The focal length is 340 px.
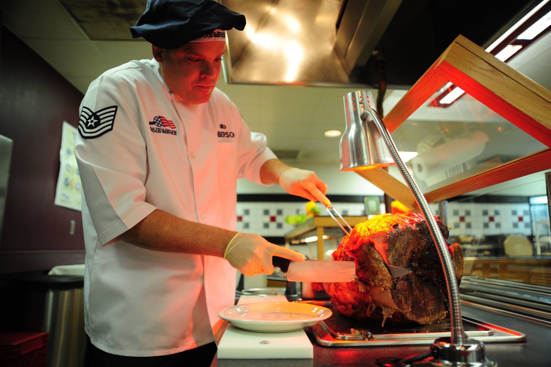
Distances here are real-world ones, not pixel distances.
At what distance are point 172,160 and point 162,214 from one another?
303mm

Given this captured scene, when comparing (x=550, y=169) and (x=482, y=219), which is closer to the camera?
(x=550, y=169)

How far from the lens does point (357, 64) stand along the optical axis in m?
1.90

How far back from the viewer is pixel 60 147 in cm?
366

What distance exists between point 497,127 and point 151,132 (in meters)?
1.26

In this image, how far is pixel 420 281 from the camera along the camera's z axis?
3.73ft

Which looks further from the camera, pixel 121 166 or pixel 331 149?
pixel 331 149

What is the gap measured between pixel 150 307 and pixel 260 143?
106 centimetres

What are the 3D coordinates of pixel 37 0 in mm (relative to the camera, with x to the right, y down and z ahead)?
(-1840, -1414, 2600)

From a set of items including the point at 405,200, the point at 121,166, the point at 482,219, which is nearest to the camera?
the point at 121,166

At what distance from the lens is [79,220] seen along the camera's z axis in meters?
4.06

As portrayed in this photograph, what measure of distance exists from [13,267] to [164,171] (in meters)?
2.50

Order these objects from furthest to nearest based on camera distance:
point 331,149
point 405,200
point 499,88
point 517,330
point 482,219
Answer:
point 331,149
point 482,219
point 405,200
point 517,330
point 499,88

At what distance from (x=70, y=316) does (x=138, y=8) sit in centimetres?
259

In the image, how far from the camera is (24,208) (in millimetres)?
3088

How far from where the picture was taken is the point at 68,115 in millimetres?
3840

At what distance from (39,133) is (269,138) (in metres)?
3.27

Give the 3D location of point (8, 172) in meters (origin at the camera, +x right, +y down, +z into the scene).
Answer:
(-2.24, -0.09, 2.82)

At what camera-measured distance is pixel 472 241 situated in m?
2.18

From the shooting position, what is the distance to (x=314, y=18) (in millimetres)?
2010

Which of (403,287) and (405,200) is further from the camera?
(405,200)

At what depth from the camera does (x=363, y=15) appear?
1585 millimetres

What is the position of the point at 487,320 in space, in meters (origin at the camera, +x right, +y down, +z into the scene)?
(0.70, 0.45, 1.11)
